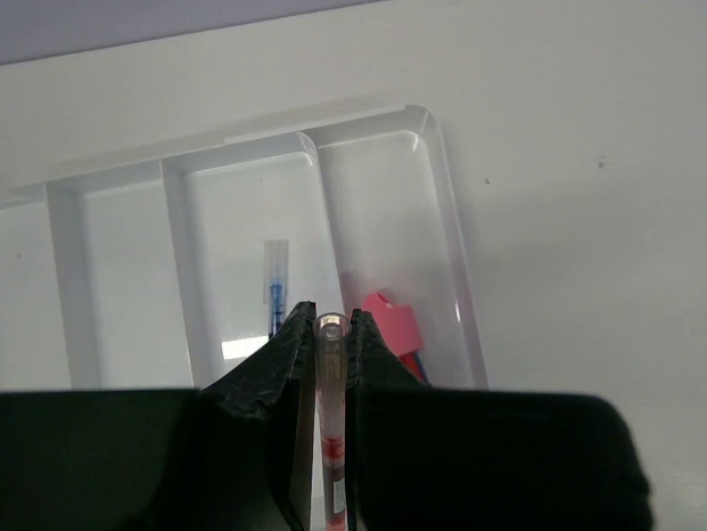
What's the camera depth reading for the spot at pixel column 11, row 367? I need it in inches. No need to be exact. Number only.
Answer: 12
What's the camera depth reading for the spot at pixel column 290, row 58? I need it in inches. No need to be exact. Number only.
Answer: 13
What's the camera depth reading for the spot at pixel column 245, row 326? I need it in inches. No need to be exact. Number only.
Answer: 12
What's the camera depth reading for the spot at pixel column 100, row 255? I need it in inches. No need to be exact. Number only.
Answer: 13
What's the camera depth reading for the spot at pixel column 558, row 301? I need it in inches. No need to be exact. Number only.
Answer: 12
